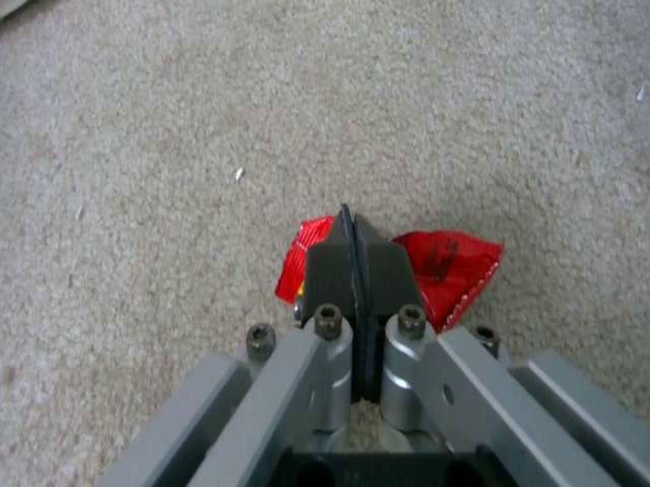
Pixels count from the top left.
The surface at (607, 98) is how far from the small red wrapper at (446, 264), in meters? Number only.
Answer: 0.098
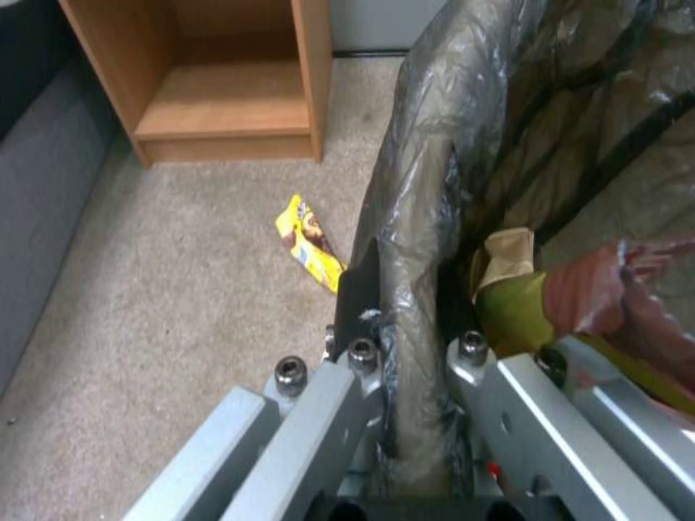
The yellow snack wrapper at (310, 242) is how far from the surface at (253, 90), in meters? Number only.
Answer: 0.339
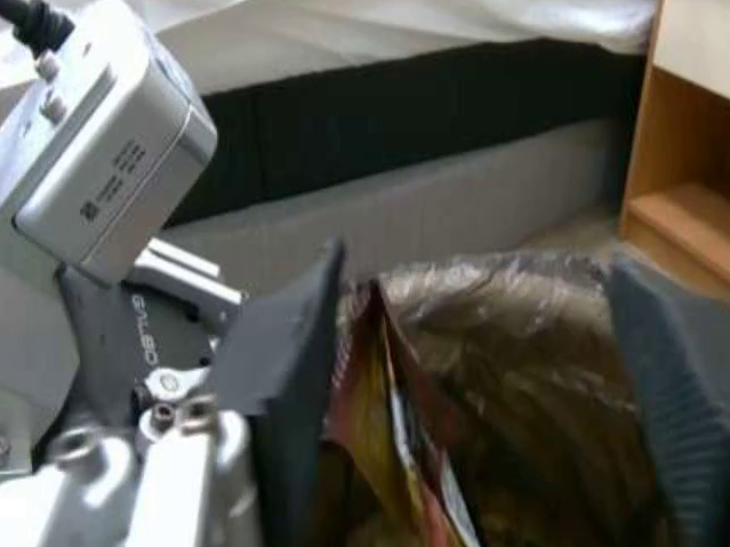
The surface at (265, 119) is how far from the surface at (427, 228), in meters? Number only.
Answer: 0.302
